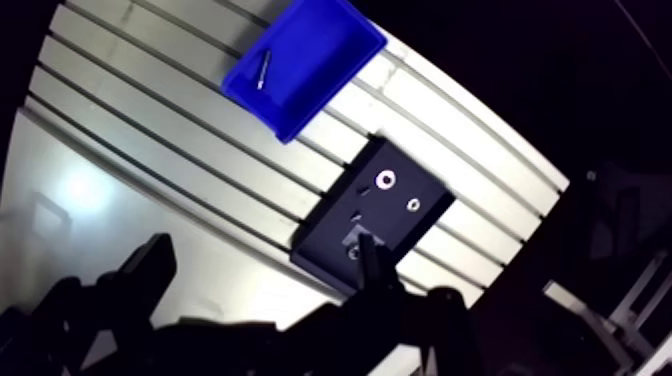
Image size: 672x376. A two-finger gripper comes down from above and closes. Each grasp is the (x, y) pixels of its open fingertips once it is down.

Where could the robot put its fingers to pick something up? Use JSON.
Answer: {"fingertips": [[310, 208], [339, 213]]}

